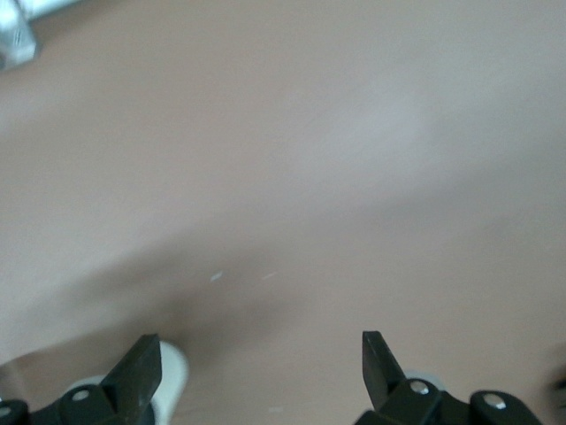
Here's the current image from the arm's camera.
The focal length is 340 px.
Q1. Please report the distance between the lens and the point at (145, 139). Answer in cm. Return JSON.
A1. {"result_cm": 40.9}

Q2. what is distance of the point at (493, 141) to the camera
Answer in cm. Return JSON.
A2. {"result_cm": 41.4}

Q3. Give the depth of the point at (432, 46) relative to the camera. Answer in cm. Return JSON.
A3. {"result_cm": 40.6}

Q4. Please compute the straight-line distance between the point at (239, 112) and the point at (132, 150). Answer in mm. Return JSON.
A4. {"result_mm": 136}

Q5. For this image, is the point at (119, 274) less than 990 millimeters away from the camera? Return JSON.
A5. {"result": true}

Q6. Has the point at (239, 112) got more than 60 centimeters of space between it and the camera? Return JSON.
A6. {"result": false}

